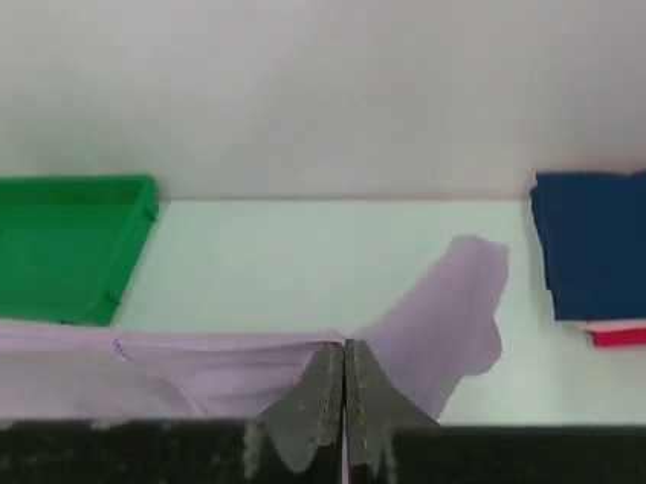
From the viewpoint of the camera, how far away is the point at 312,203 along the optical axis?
85.9 centimetres

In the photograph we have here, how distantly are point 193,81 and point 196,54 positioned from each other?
1.82 inches

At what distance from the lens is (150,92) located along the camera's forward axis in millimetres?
785

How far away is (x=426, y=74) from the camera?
2.220ft

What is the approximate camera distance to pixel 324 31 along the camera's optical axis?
2.156 feet

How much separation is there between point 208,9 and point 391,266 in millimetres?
373

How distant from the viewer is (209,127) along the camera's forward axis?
32.21 inches

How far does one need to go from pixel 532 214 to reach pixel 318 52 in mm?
337

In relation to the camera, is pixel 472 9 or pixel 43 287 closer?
pixel 472 9

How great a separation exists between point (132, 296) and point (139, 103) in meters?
0.263

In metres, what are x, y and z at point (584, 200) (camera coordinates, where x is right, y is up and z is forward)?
(0.306, 0.048, 0.686)

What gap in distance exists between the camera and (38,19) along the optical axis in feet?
2.363

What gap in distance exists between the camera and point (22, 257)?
3.028 feet

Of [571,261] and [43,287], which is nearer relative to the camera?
[571,261]

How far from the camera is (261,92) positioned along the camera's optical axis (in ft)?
2.460

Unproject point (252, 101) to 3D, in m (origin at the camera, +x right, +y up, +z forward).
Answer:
(-0.089, 0.179, 0.765)

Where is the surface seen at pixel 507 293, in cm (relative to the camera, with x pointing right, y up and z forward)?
(22.1, -6.2, 70.5)

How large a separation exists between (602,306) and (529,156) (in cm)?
22.9

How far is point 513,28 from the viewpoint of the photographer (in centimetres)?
60.8

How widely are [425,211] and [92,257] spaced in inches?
19.22
